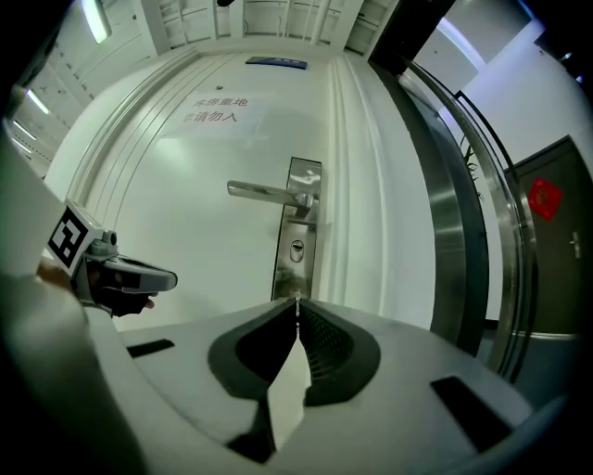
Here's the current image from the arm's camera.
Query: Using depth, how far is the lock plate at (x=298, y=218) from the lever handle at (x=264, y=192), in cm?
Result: Straight line: 8.3 cm.
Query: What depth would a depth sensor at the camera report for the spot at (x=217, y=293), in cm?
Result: Around 22.1 cm.
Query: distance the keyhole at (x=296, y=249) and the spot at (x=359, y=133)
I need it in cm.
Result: About 31.0 cm apart.
